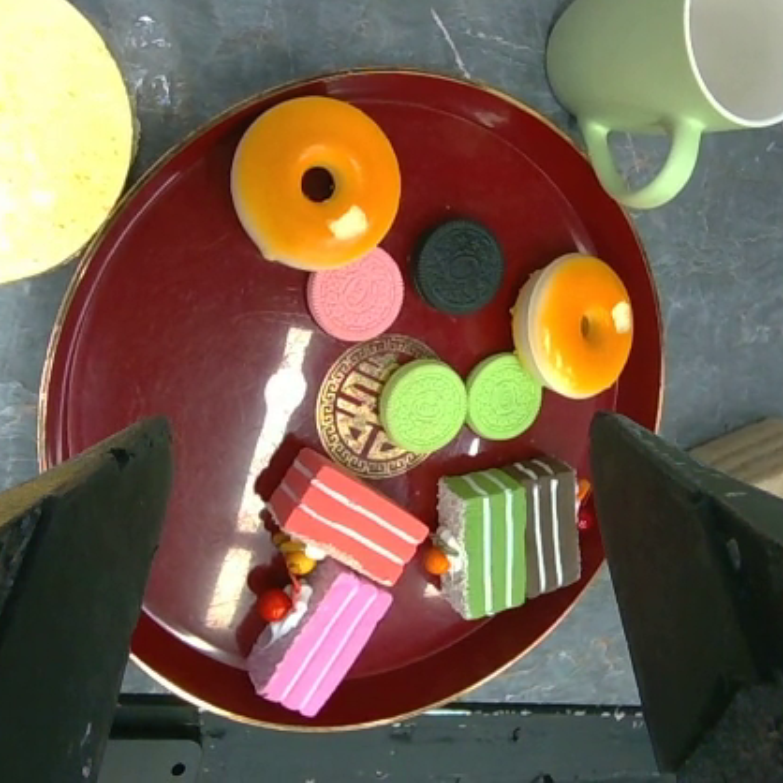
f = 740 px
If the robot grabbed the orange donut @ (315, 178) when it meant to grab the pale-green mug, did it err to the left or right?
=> left
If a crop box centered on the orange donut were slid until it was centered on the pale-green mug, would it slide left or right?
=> right
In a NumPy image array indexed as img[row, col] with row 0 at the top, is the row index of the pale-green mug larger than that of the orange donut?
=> no
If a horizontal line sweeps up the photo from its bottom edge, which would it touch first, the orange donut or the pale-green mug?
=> the orange donut
